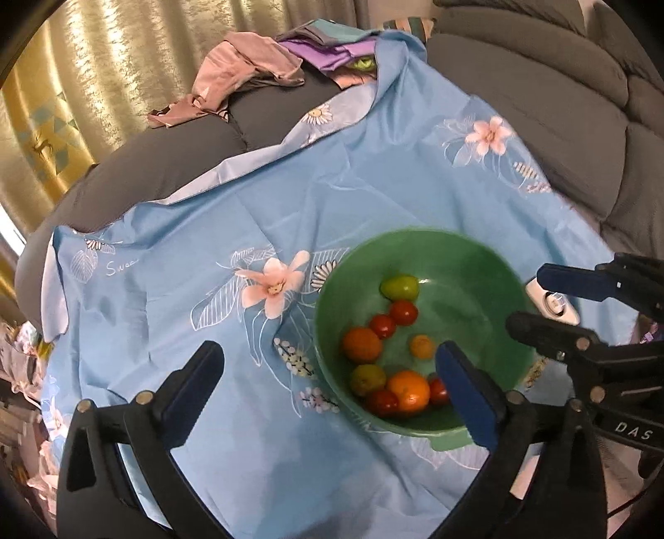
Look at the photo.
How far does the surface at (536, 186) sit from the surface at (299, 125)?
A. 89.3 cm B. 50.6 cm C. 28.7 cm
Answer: B
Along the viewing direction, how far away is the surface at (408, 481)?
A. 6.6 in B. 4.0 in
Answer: A
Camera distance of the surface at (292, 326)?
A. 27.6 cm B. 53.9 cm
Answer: A
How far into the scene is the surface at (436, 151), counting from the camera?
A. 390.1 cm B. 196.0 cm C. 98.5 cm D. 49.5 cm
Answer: D
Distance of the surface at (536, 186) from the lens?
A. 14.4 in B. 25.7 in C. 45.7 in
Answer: A
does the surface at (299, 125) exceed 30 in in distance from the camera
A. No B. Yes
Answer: A
